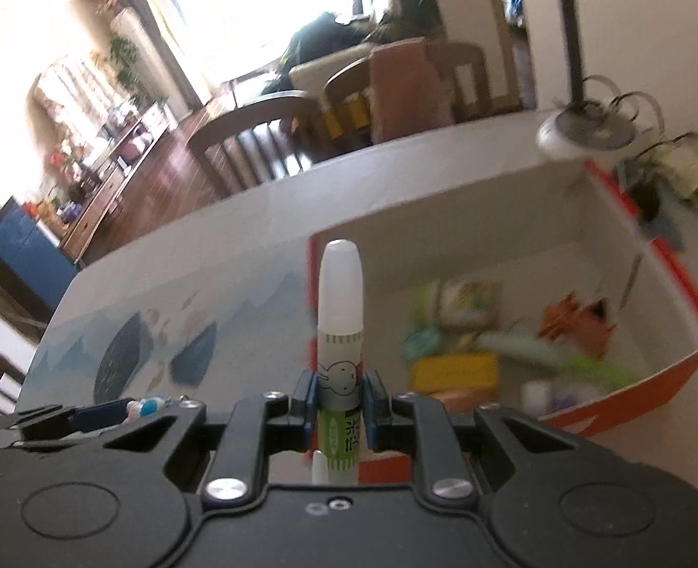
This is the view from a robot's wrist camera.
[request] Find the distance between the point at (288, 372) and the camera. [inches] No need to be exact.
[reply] Approximately 15 in
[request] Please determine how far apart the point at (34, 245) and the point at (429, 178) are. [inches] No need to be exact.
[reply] Approximately 100 in
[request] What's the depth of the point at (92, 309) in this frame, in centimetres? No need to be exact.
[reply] Approximately 62 cm
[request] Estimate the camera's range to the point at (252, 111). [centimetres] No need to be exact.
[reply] Approximately 96 cm
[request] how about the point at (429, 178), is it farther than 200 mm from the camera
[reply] Yes
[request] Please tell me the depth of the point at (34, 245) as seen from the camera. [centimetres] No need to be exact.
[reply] Approximately 186 cm
